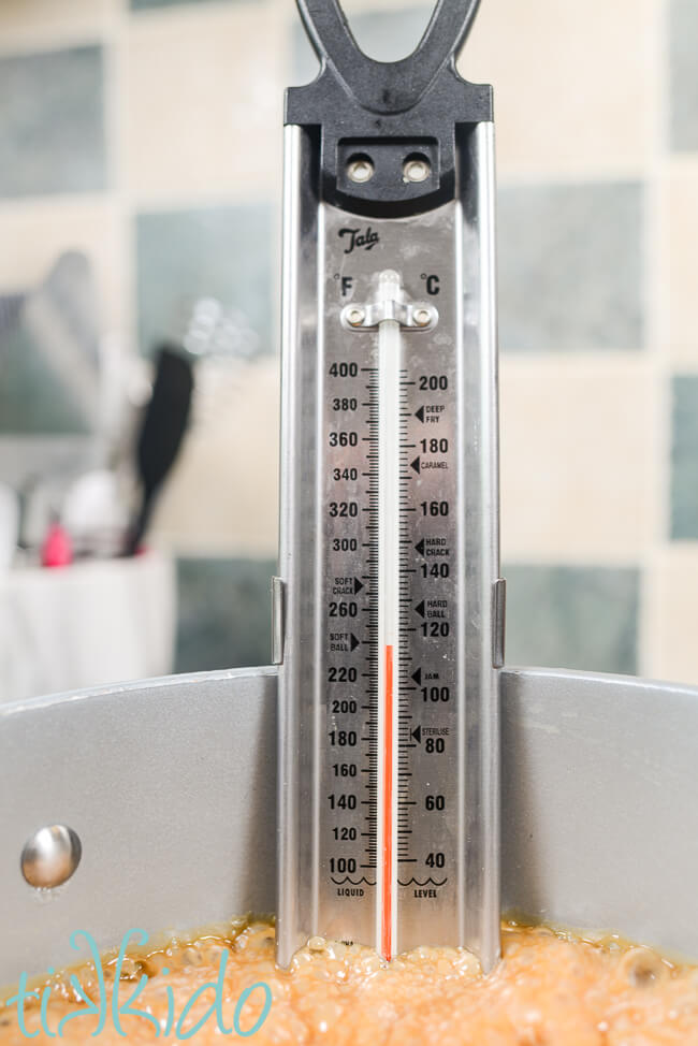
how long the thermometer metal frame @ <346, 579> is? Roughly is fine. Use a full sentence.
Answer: End to end, the thermometer metal frame @ <346, 579> spans about 24 cm.
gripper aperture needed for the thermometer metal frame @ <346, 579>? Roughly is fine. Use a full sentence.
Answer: Width-wise, the thermometer metal frame @ <346, 579> comes in at 6 cm.
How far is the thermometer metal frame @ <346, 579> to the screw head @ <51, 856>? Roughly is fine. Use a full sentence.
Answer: The direct distance between the thermometer metal frame @ <346, 579> and the screw head @ <51, 856> works out to 11 cm.
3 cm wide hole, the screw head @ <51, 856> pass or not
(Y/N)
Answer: Y.
